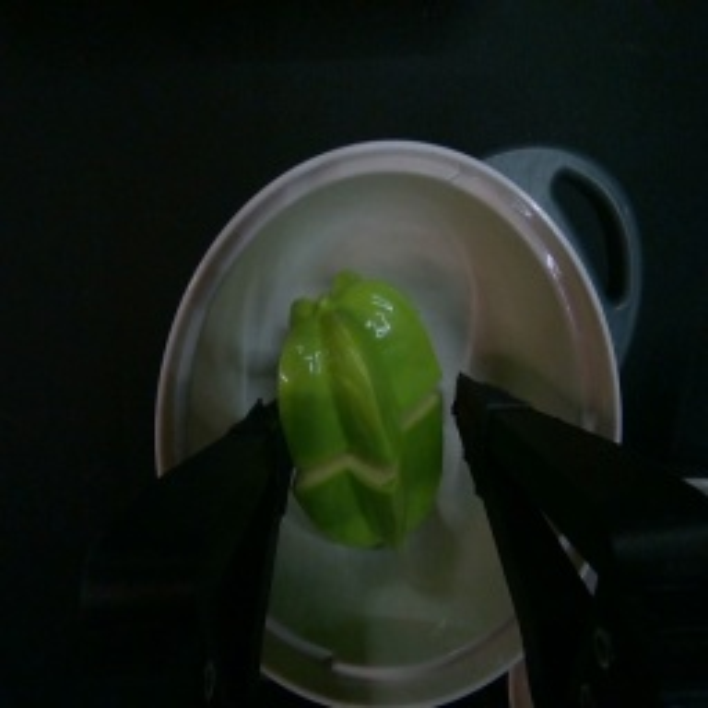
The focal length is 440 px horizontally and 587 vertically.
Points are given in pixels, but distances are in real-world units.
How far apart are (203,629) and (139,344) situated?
4.49 inches

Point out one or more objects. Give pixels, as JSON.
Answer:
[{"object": "small round pale-grey metal pot", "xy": [543, 258]}]

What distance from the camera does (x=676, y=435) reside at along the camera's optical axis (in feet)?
0.56

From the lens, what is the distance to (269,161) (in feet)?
0.50

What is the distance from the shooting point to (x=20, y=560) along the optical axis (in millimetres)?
177

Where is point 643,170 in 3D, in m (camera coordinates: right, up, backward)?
(0.105, 0.050, -0.155)

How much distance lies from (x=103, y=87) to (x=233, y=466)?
0.394 ft

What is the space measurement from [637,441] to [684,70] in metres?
0.10

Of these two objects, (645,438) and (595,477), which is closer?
(595,477)

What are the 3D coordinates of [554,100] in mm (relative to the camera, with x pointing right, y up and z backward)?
(71, 67, -151)

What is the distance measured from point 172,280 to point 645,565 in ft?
0.50

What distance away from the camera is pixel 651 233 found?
15.8cm

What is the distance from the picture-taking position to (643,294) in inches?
6.36

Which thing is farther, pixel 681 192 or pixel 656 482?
pixel 681 192

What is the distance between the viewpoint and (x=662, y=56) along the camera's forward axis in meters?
0.15

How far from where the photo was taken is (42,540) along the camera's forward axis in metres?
0.18

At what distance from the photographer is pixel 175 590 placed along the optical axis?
70 mm
